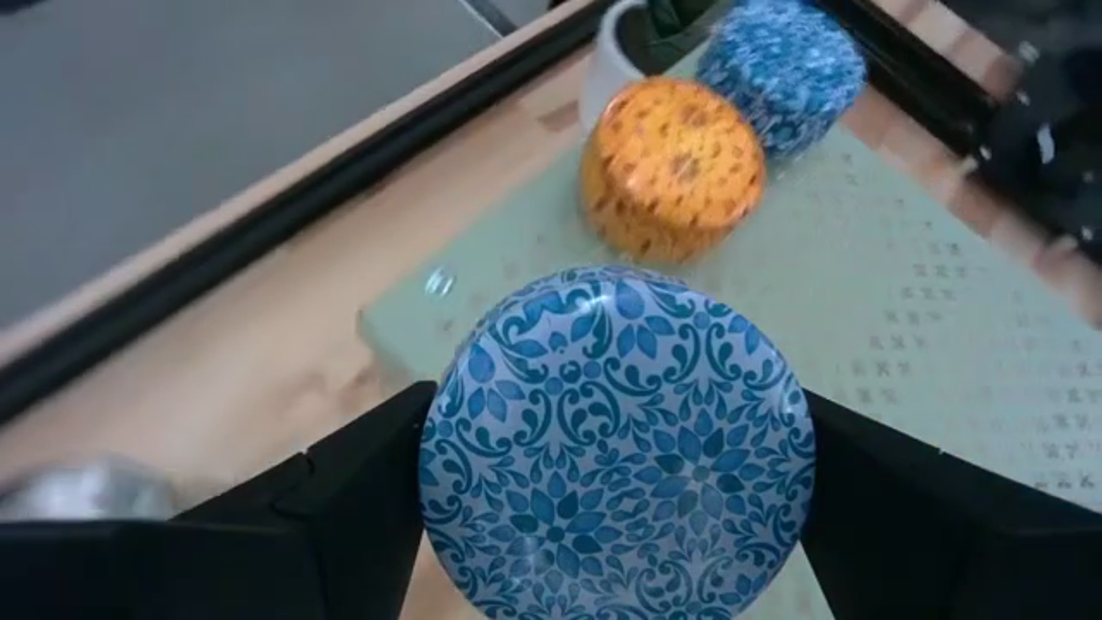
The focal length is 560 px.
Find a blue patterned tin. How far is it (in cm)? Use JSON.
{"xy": [617, 440], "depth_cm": 8.4}
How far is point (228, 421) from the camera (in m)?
0.303
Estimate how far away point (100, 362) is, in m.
0.296
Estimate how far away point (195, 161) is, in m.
1.229
